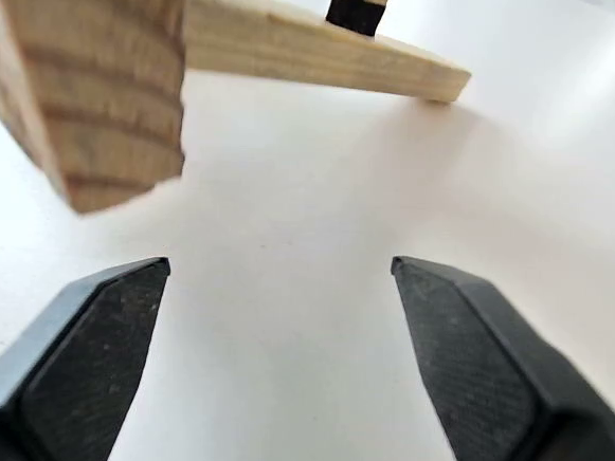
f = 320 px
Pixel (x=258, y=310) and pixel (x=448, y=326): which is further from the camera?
Pixel (x=258, y=310) is the farther one.
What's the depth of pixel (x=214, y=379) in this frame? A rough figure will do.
It's about 9 cm away.
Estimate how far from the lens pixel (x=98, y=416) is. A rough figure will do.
It's about 6 cm away.
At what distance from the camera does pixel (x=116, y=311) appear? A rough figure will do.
Maybe 7 cm.
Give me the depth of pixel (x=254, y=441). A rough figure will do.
8 cm or so.
